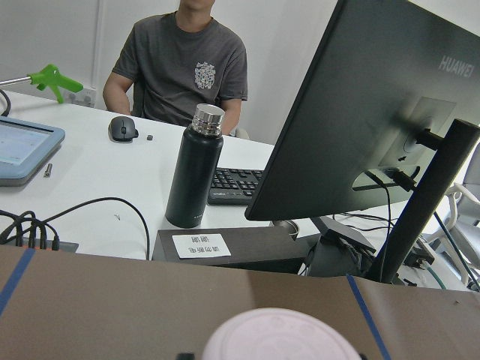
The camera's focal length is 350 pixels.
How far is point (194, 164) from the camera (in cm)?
58.4
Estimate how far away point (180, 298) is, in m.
0.38
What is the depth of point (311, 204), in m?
0.53
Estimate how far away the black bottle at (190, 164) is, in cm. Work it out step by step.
True size ≈ 6.6 cm
Endpoints: (177, 161), (214, 170)
Size in pixels = √((214 - 177)² + (170 - 161)²) = 38 px
Depth = focal length × true size / size in pixels = 350 × 6.6 / 38 = 60.8 cm
